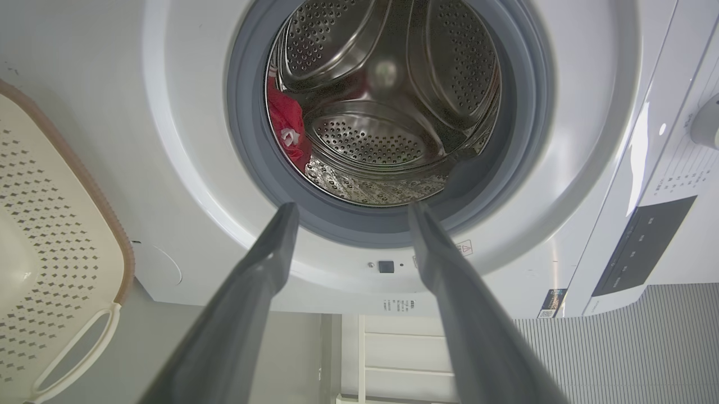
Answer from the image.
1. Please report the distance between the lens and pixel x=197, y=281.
Close to 47.0 cm.
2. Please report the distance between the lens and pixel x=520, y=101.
Close to 27.4 cm.
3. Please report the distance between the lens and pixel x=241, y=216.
Close to 40.0 cm.
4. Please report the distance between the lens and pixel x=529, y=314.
Close to 41.0 cm.
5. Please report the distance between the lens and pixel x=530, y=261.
Close to 35.6 cm.
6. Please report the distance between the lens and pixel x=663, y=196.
Close to 30.1 cm.
